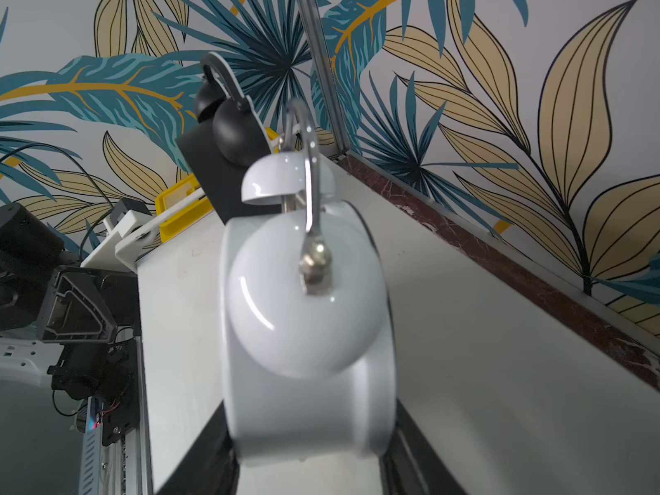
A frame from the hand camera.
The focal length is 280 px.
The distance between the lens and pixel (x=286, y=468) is 0.125 metres.
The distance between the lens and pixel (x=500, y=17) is 0.363 metres.
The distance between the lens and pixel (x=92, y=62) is 0.495 metres.
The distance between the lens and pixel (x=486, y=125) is 0.459 metres.
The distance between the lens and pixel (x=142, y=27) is 0.509 metres.
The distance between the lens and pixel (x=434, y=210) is 0.632 metres.
